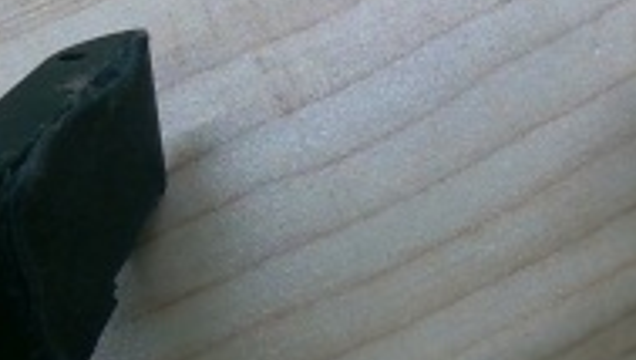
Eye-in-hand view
Question: Which is nearer to the camera, would you say: pixel x=116, y=45 or pixel x=8, y=8?
[a] pixel x=8, y=8
[b] pixel x=116, y=45
Answer: b

Question: What depth would a depth sensor at the camera report for pixel x=243, y=102?
[a] 21.2 centimetres
[b] 10.7 centimetres
[c] 83.4 centimetres
[d] 42.0 centimetres
Answer: b

Question: Give me the direct distance from pixel x=213, y=142 to pixel x=405, y=324.
[a] 3.6 centimetres
[b] 5.4 centimetres
Answer: a

